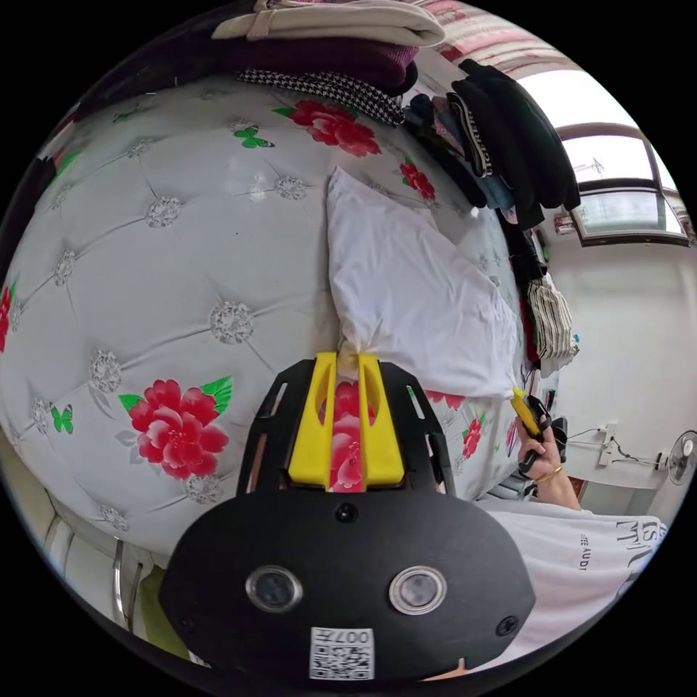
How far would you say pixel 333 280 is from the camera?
0.572 ft

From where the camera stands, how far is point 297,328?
0.549 ft

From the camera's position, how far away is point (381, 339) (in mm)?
209

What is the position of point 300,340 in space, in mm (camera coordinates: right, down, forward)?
(-42, -12, 169)

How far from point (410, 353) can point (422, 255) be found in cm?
13.1

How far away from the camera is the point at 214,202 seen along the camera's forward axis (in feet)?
0.41

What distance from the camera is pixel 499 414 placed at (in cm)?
39.9

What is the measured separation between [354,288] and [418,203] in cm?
20.9

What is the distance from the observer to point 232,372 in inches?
5.56

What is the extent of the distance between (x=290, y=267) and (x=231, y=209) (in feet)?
0.26

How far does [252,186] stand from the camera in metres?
0.14

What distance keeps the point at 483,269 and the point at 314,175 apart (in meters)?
0.38

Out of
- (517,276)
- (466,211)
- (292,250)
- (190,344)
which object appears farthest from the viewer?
(517,276)

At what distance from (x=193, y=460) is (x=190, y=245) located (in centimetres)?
17.0

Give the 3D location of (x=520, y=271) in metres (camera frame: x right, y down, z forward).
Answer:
(0.554, -0.270, 0.498)

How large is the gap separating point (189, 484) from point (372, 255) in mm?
274

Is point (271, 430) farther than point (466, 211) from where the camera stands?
No

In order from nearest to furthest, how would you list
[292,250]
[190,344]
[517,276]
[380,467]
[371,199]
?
[380,467] → [190,344] → [292,250] → [371,199] → [517,276]

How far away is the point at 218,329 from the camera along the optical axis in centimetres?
13.5

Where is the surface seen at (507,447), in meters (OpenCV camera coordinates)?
(0.498, 0.295, 0.496)

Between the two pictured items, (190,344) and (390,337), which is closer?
(190,344)

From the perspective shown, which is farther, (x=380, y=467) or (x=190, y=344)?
(x=190, y=344)

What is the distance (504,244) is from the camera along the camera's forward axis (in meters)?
0.48
